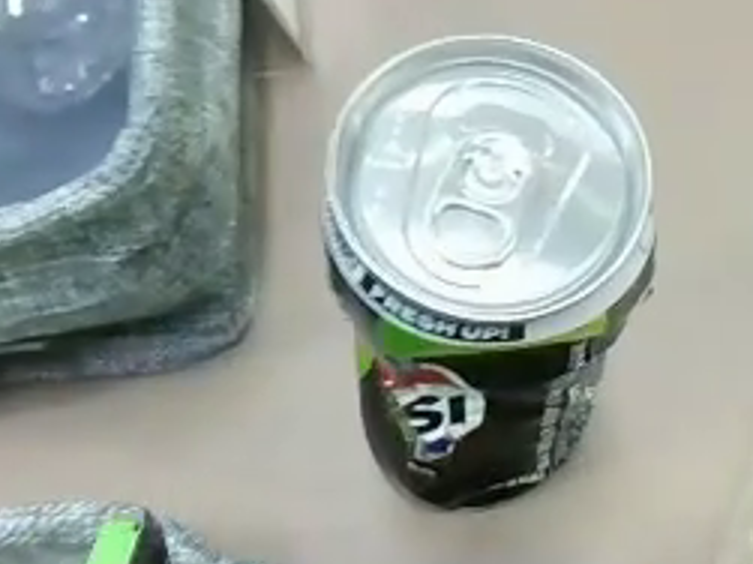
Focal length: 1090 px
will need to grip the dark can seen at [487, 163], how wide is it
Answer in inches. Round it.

2 in

